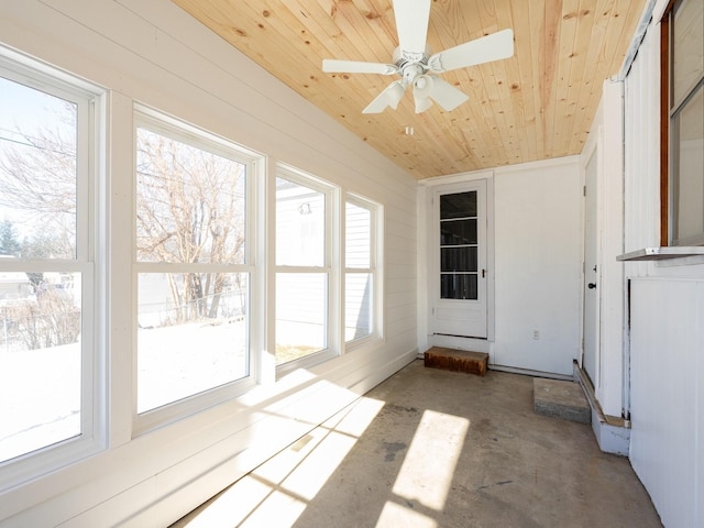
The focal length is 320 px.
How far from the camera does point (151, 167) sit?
1.70 meters

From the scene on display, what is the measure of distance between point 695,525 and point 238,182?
9.33 ft

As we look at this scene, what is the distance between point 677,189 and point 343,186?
2.28m

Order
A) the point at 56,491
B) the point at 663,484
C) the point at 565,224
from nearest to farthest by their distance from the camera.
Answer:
the point at 56,491, the point at 663,484, the point at 565,224

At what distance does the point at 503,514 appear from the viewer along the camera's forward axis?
1.76 m

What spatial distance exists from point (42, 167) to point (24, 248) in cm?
34

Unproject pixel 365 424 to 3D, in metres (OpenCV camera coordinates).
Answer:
(0.12, 1.37, 2.78)

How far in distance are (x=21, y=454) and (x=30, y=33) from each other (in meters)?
1.61

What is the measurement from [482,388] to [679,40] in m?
3.19

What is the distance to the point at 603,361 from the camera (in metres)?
2.47

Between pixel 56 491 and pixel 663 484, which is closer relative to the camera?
pixel 56 491

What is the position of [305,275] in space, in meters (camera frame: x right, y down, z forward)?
(-0.41, 0.10, 2.81)

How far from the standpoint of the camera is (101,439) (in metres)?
1.42

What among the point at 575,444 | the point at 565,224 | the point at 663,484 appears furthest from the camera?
the point at 565,224

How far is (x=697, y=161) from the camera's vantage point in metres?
1.43

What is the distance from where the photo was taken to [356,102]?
2.66 meters

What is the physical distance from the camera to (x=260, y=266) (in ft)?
7.29

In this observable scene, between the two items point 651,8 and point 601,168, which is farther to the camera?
point 601,168

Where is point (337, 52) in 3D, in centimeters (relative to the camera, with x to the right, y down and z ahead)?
(-10, -136, 207)

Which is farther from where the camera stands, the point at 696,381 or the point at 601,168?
the point at 601,168

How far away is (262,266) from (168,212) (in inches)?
25.9

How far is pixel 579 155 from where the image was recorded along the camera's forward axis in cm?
388

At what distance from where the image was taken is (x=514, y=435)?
8.51 feet
